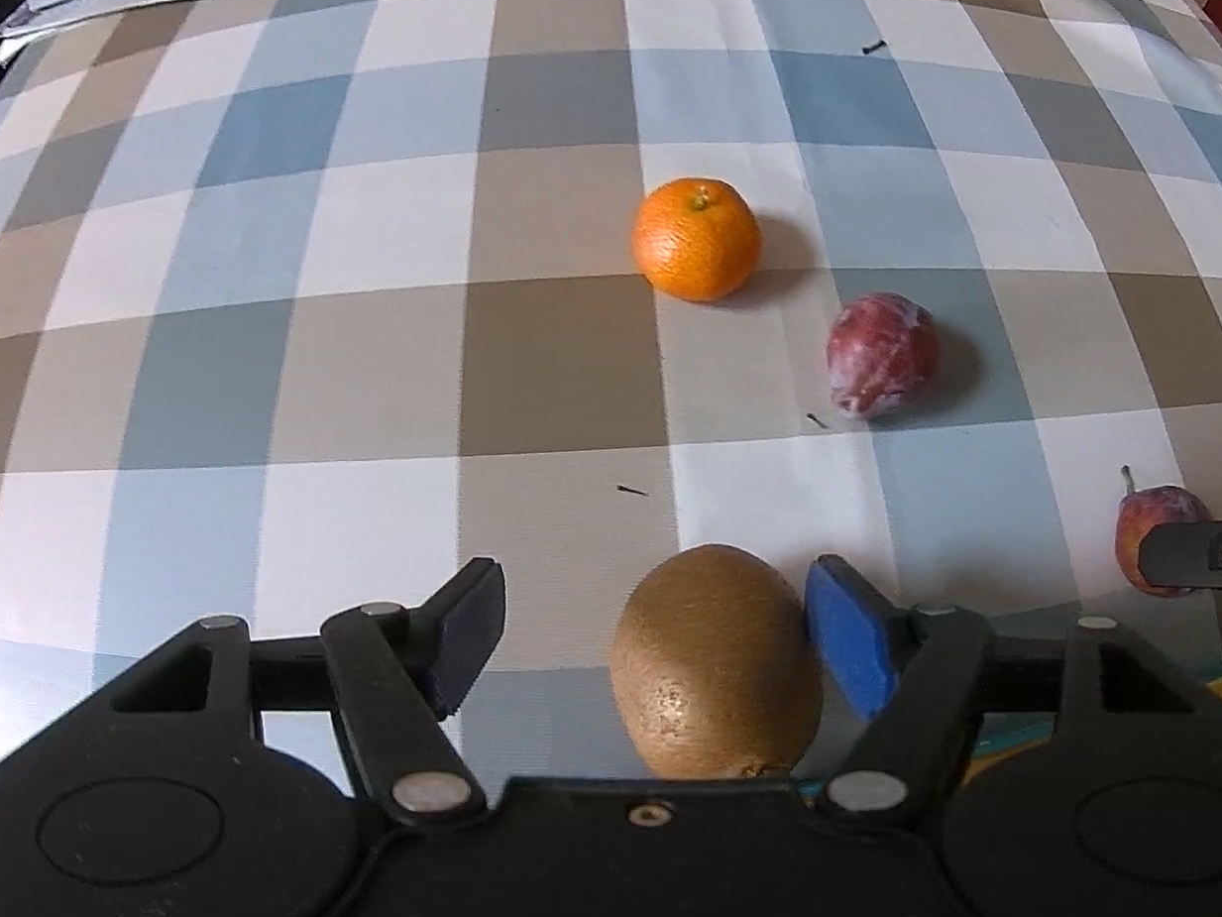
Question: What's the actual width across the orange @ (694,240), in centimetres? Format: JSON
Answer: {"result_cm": 4.1}

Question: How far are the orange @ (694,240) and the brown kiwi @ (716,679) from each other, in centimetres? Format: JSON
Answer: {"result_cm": 13.4}

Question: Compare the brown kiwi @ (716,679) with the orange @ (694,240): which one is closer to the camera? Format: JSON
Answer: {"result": "brown kiwi"}

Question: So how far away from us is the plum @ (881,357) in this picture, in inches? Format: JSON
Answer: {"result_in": 8.2}

